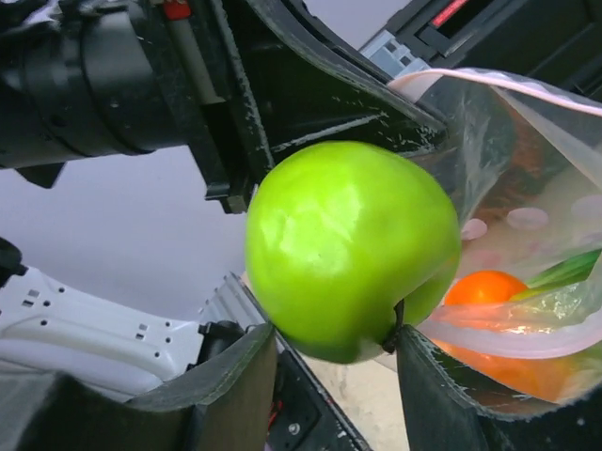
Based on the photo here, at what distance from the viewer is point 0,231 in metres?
0.65

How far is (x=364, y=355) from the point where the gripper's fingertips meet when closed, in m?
0.02

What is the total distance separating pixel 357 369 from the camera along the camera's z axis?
498 mm

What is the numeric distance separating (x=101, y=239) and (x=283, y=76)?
637 mm

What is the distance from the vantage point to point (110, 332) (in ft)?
1.46

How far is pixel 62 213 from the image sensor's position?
668 millimetres

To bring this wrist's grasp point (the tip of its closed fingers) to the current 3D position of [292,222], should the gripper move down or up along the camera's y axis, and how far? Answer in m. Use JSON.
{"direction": "up", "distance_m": 0.039}

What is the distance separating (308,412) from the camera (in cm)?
50.6

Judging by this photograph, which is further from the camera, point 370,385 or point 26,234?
point 26,234

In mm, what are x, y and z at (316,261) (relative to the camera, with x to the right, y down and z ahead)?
(5, 10, 119)

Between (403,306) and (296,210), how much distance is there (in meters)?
0.05

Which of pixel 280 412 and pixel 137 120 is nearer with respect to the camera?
pixel 137 120

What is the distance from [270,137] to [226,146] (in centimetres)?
1.9

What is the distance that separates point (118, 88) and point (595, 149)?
7.28 inches

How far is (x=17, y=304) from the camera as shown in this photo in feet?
1.35

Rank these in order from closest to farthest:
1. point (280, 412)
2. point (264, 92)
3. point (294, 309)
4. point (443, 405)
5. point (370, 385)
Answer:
point (443, 405)
point (294, 309)
point (264, 92)
point (370, 385)
point (280, 412)

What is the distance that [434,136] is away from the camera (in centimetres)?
17.7

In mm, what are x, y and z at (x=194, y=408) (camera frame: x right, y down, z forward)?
(-16, 28, 64)

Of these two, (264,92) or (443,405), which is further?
(264,92)

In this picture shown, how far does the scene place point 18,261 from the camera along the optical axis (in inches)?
16.69

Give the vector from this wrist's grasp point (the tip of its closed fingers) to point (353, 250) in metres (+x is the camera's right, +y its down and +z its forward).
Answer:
(0.002, -0.031, -0.029)

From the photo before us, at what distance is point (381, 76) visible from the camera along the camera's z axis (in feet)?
0.56

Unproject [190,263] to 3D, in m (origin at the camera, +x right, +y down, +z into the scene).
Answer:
(-0.204, 0.071, 0.786)

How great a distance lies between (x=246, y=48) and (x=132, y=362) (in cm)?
40.6

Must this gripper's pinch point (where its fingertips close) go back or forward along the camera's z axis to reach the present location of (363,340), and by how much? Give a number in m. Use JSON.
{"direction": "back", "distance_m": 0.022}

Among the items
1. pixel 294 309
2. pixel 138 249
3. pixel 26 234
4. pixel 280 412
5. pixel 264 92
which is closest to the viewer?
pixel 294 309

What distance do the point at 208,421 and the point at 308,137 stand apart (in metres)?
0.13
